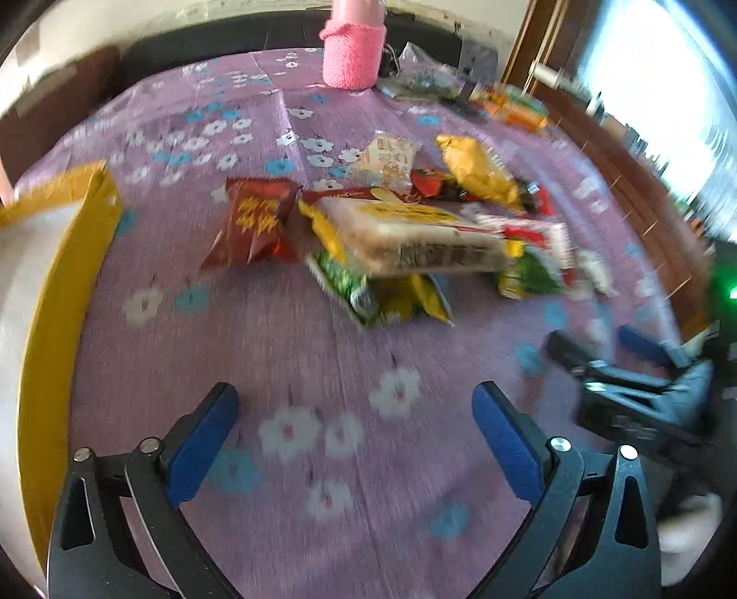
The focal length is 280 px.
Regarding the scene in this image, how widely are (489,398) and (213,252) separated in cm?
14.0

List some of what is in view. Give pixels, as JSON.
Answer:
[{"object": "blown-out window", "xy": [667, 92]}]

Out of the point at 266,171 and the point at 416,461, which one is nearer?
the point at 416,461

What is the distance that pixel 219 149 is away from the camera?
0.653 ft

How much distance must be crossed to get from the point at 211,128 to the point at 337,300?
0.735 ft

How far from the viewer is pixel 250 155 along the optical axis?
197mm

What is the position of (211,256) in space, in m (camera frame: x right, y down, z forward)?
(-0.071, -0.023, 0.128)

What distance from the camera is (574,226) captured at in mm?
217

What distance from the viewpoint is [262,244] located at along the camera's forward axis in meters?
0.128

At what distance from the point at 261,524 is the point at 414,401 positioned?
0.290ft

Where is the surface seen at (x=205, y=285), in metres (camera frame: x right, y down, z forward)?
(-0.080, -0.009, 0.137)

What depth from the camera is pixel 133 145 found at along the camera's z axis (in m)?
0.186

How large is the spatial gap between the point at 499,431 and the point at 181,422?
0.361 ft

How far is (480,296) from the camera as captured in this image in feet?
0.523

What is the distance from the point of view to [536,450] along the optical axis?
0.062 meters

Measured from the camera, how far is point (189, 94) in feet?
0.917

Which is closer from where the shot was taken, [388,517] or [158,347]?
[388,517]
